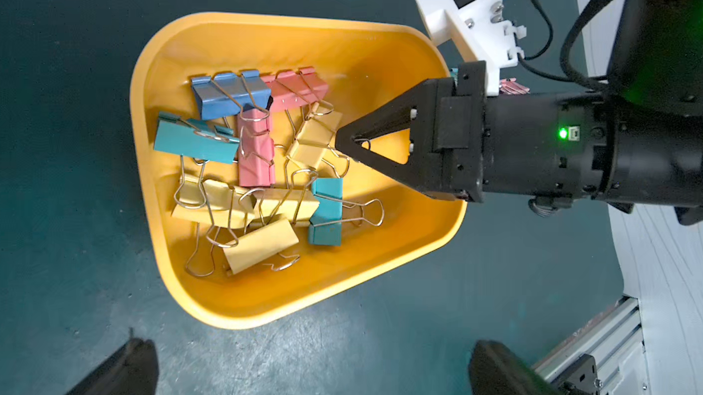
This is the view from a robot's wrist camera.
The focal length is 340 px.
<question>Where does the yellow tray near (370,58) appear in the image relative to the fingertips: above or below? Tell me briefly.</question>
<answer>The yellow tray near (370,58) appears above the fingertips in the image.</answer>
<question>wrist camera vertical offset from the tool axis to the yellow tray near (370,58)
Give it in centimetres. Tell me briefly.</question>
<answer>A correction of 4.0 centimetres up.</answer>
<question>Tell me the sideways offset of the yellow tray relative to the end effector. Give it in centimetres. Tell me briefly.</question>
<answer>Roughly 4.7 centimetres right for the yellow tray.</answer>
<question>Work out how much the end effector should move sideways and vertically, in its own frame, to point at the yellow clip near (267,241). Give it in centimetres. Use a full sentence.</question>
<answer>It's 3.2 centimetres left and 5.3 centimetres down in the gripper's frame.</answer>
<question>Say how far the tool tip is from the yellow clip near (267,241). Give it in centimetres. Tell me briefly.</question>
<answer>Close to 13.4 centimetres.</answer>
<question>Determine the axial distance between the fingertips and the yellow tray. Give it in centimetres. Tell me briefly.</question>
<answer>Still 22.9 centimetres.</answer>
